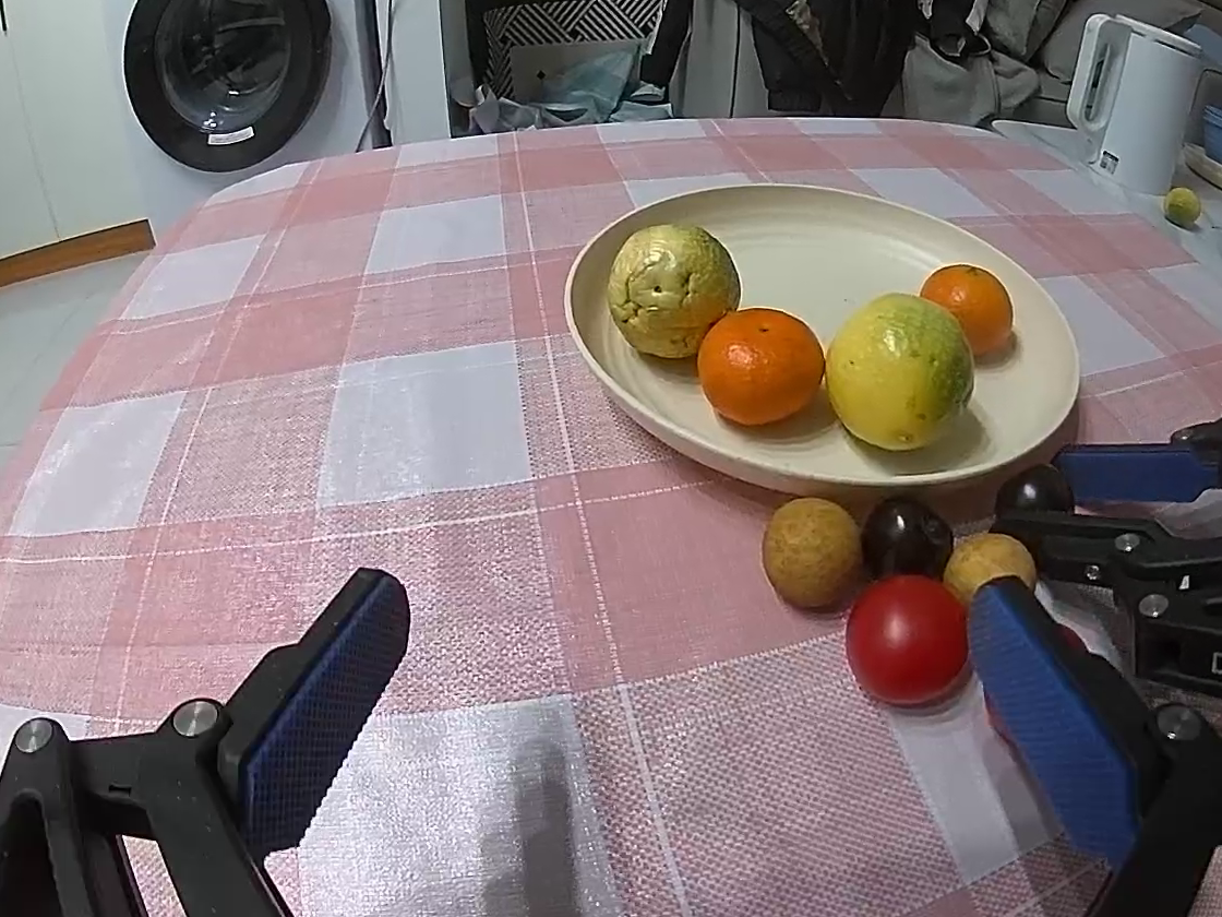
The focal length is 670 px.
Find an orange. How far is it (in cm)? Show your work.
Position in the image: (762, 364)
Opposite edges: (697, 366), (824, 366)
Size in the image = 824 - 697 = 127 px
True size ≈ 4.9 cm
Distance = focal length · true size / size in the image = 670 · 4.9 / 127 = 25.9 cm
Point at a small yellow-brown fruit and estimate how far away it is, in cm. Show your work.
Position in the image: (811, 551)
Opposite edges: (811, 499), (811, 608)
Size in the image = 608 - 499 = 109 px
True size ≈ 3.4 cm
Distance = focal length · true size / size in the image = 670 · 3.4 / 109 = 20.9 cm
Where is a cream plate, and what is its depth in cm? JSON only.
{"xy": [811, 250], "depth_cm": 37.7}
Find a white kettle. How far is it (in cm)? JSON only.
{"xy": [1131, 97], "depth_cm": 80.9}
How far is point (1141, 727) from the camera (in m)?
0.062
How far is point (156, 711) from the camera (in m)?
0.151
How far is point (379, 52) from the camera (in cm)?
126.8
